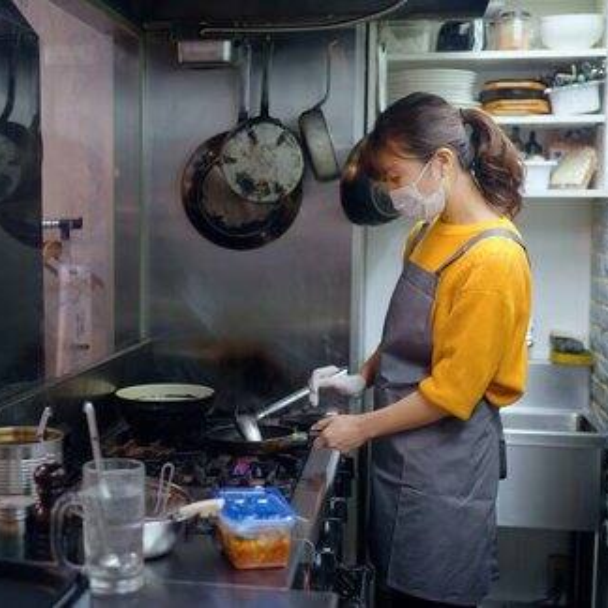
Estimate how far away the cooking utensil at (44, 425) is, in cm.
163.4
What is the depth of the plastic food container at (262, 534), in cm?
136.8
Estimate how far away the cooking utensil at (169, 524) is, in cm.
140.6
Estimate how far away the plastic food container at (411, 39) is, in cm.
277.0
